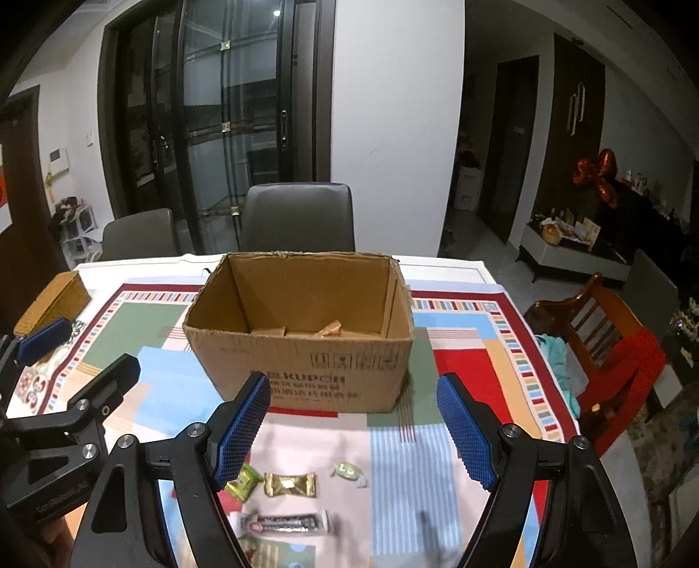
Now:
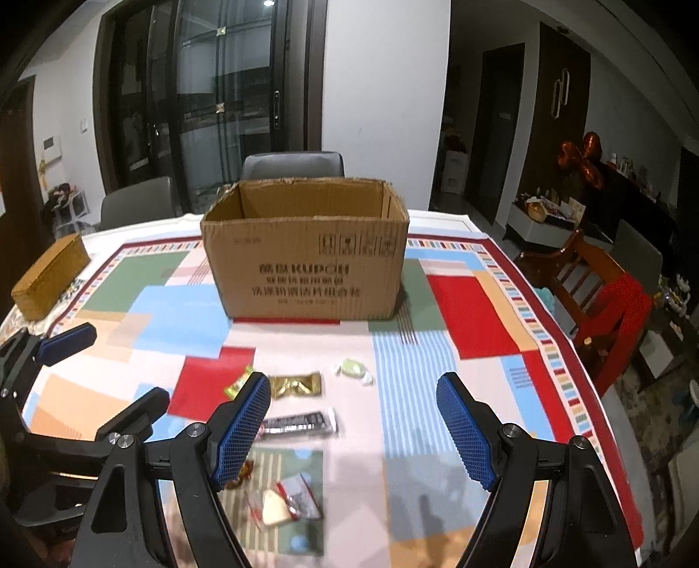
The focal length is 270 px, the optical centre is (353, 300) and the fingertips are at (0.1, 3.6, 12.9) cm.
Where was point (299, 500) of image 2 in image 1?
out of view
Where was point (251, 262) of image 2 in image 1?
[240, 367]
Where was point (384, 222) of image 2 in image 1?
[384, 342]
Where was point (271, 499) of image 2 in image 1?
out of view
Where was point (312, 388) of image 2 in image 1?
[306, 489]
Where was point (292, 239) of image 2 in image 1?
[281, 354]
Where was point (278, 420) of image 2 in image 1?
[274, 519]
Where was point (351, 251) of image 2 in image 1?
[346, 367]
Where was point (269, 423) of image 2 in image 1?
[266, 521]
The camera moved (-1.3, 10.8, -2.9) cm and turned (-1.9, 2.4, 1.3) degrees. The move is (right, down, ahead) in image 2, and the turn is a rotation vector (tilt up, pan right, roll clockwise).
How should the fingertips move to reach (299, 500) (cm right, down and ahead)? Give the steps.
Same point in image 1: out of view, so can't triangulate
Depth by eye ≈ 17.9 cm
Right of the camera ≈ -4.6 cm
Down from the camera ≈ 16.9 cm
Offset = (right, down, depth) - fingertips = (-4.6, 16.9, 17.9) - (0.1, 3.6, 12.9) = (-4.7, 13.3, 5.0) cm
Between the fingers? no
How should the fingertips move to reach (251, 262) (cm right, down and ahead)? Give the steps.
Same point in image 1: (240, 367)
Lens distortion: too large to triangulate
Depth by eye ≈ 28.8 cm
Right of the camera ≈ -11.6 cm
Down from the camera ≈ -4.3 cm
Offset = (right, down, depth) - fingertips = (-11.6, -4.3, 28.8) - (0.1, 3.6, 12.9) = (-11.7, -7.9, 15.9) cm
Between the fingers? no
